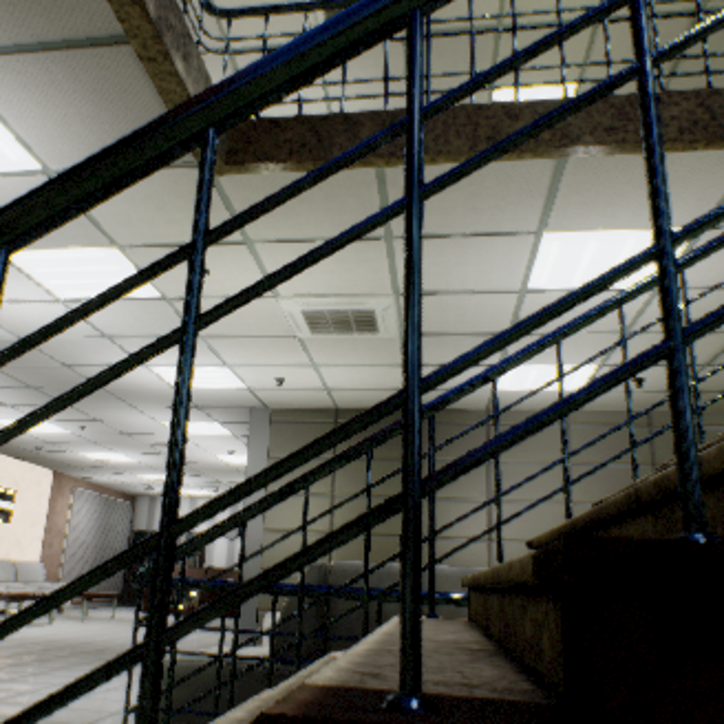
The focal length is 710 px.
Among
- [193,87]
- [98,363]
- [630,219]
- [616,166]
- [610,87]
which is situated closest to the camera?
[610,87]

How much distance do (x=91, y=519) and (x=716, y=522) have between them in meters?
19.7

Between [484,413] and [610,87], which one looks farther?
[484,413]

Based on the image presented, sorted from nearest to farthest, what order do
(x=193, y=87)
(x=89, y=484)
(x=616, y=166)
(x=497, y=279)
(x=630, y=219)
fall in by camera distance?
1. (x=193, y=87)
2. (x=616, y=166)
3. (x=630, y=219)
4. (x=497, y=279)
5. (x=89, y=484)

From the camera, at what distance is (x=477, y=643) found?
1.72 meters

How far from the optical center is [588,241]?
16.2ft

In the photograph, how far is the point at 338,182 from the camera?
4239 mm

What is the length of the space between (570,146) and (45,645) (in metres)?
8.93

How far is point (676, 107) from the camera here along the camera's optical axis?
148 inches

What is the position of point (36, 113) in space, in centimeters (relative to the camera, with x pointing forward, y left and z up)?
(361, 174, 132)

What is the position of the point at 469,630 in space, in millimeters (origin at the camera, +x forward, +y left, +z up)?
(2274, -329, -851)

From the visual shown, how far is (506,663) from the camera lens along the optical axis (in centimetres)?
128

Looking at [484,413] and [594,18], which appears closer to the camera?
[594,18]

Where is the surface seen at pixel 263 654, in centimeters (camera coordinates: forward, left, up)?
(358, 51, -150)

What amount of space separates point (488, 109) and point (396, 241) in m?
1.30

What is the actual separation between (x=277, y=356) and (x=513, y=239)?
133 inches

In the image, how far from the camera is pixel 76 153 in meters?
3.96

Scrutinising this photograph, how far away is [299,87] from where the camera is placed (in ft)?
3.29

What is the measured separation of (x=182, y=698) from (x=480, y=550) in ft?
20.1

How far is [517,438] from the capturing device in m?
0.81

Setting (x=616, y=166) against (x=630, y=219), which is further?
(x=630, y=219)

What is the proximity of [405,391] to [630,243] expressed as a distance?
4.55 meters

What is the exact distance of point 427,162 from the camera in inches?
153
